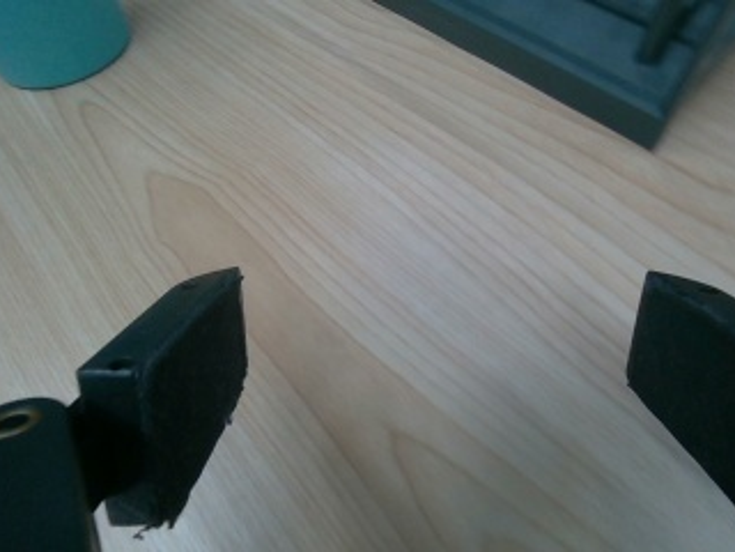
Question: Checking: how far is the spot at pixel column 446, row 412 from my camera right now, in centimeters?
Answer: Approx. 12.4 centimeters.

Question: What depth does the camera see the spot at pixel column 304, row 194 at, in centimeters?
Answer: Approx. 17.0 centimeters.

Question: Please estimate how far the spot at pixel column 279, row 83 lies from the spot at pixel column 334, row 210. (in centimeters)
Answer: Approx. 7.4 centimeters.

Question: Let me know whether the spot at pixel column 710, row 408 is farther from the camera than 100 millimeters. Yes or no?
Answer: No.

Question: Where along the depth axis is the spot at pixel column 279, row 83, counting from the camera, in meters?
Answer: Approx. 0.205 meters.

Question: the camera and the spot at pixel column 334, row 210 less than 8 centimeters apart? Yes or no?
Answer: No.

